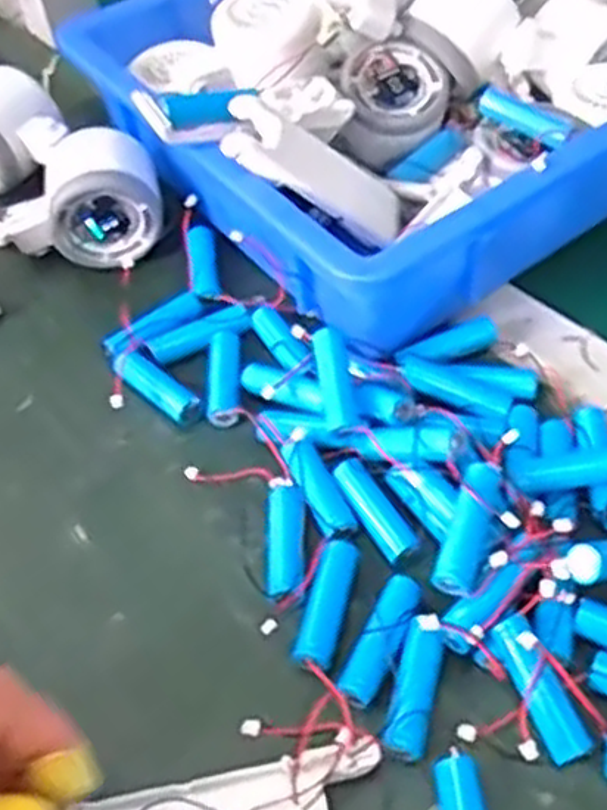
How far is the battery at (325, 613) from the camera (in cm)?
37.4
